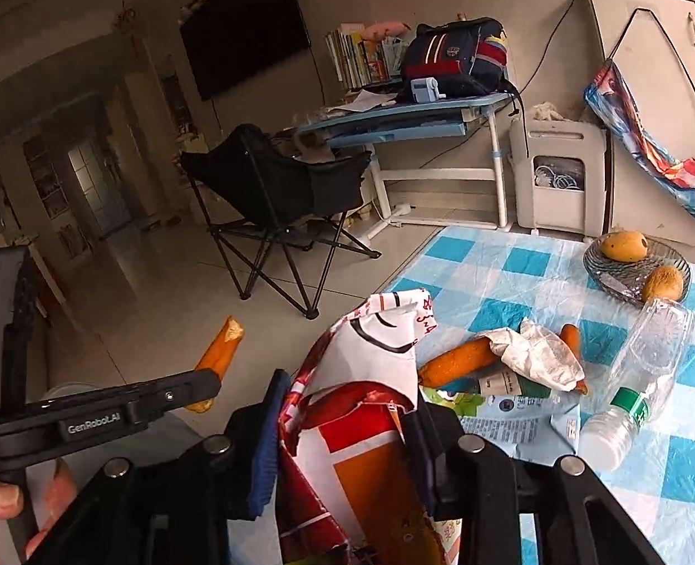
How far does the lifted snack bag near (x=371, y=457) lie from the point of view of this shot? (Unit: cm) Approximately 9.5 cm
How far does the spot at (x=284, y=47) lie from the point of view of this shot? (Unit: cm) Approximately 156.1 cm
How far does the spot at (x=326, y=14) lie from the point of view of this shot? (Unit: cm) Approximately 134.1 cm
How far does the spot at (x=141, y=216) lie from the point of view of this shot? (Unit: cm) Approximately 391.2 cm
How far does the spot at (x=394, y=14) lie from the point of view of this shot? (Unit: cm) Approximately 117.8 cm
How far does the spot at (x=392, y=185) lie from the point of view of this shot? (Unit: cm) Approximately 173.1 cm
